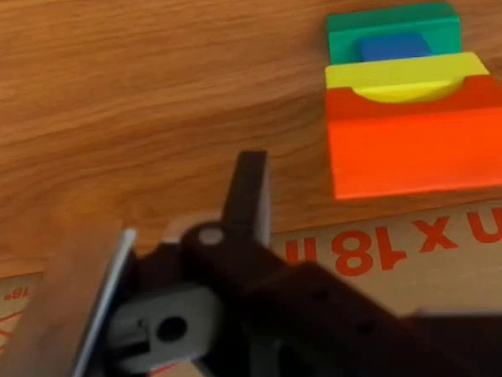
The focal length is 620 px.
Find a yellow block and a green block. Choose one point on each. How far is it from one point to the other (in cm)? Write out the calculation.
Yellow block: pixel (404, 81), depth ≈ 22.8 cm
Green block: pixel (431, 19), depth ≈ 27.9 cm
Gap in the image plane ≈ 3.4 cm
Depth gap = 27.9 - 22.8 = 5.1 cm
Straight-line distance = sqrt(gap in the image plane^2 + depth gap^2) = sqrt(3.4^2 + 5.1^2) = 6.1 cm
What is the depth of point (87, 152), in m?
0.33
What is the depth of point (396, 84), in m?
0.23
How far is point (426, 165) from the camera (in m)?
0.21
